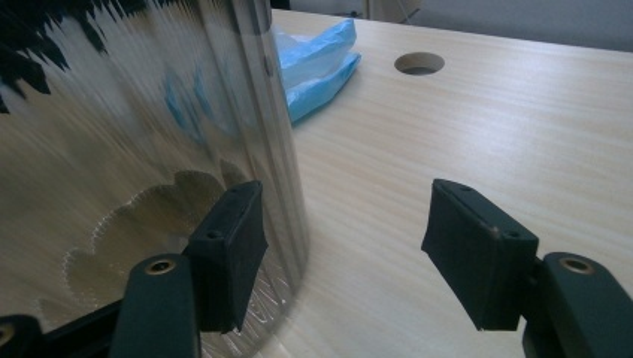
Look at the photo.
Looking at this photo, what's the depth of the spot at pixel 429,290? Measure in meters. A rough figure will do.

Approx. 0.17 meters

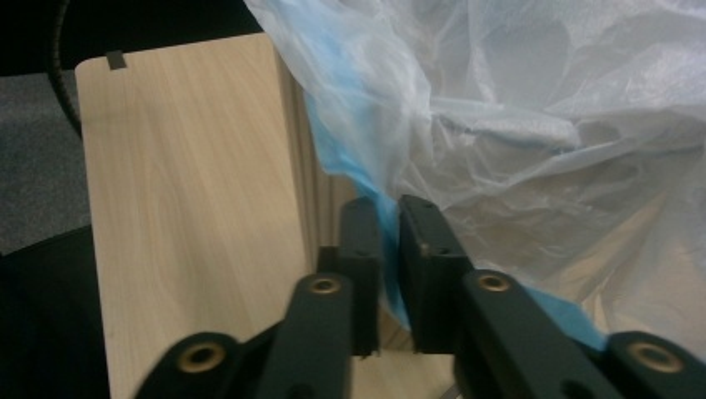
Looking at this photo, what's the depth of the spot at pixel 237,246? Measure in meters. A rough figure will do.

Approx. 0.35 meters

